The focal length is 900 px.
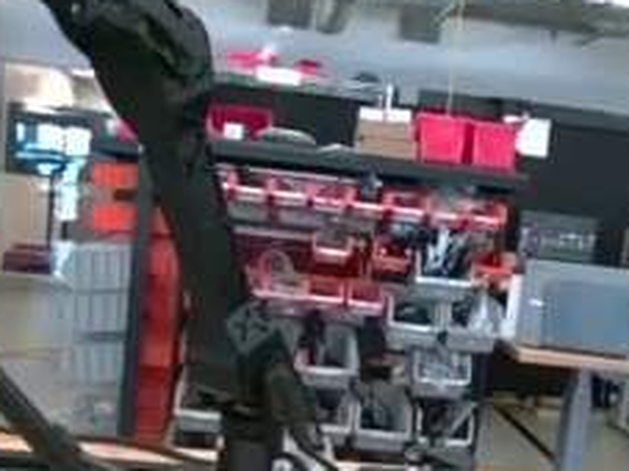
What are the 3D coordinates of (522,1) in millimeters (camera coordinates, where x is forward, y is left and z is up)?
(5213, -1172, 1305)

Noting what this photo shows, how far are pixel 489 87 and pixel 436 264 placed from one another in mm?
2904

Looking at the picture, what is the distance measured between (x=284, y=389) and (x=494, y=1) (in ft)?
15.814

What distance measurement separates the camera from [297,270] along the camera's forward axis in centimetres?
257.9

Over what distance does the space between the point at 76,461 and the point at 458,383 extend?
192.0 cm

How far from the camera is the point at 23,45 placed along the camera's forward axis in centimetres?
495.2

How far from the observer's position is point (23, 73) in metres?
4.972

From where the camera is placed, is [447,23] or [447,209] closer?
[447,209]

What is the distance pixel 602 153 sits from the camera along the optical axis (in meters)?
4.739

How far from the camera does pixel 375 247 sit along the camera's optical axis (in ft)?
8.445

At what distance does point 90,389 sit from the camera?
9.865 feet

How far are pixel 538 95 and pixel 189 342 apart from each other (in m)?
4.836

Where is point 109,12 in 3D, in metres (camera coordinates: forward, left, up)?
(0.591, 0.131, 0.141)

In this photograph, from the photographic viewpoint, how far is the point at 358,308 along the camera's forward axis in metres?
2.532

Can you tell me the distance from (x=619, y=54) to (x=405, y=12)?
124.8 centimetres

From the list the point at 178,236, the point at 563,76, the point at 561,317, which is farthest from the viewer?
the point at 563,76

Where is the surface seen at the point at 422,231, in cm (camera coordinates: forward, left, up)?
(258.5, -30.9, 0.6)

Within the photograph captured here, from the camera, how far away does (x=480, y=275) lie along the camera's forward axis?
2.598 meters

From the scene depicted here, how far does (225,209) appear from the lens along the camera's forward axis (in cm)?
68.3

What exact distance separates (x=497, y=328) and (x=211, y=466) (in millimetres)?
1865

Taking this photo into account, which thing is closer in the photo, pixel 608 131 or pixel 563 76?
pixel 608 131

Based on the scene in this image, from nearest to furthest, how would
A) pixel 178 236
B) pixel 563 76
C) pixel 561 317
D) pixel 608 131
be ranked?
pixel 178 236 → pixel 561 317 → pixel 608 131 → pixel 563 76
